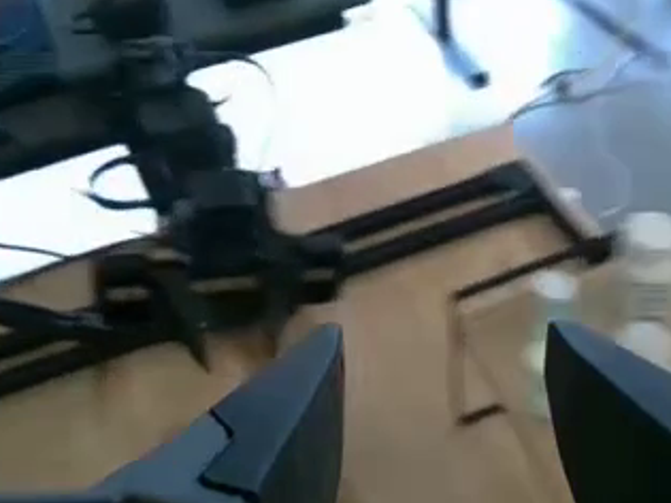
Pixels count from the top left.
(1) Depth to the spot at (x=650, y=378), please.
Solution: 82 millimetres.
(2) Guess how far the spot at (x=148, y=465) is from the lens.
Solution: 65 millimetres.
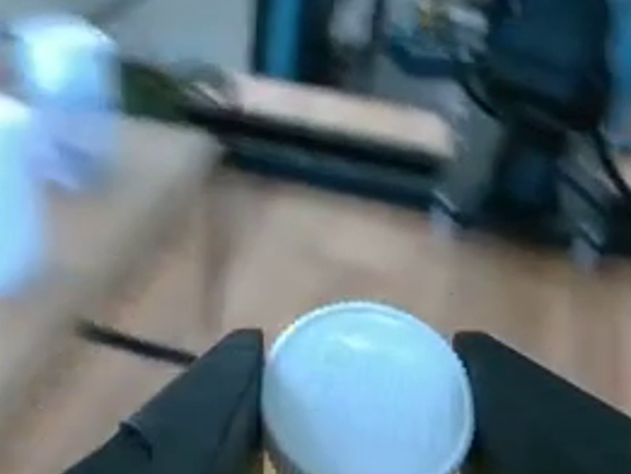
(3) Depth to the spot at (x=487, y=279), please.
Solution: 559 millimetres.
(4) Guess how far the spot at (x=566, y=276) is from the lens.
Solution: 568 millimetres.
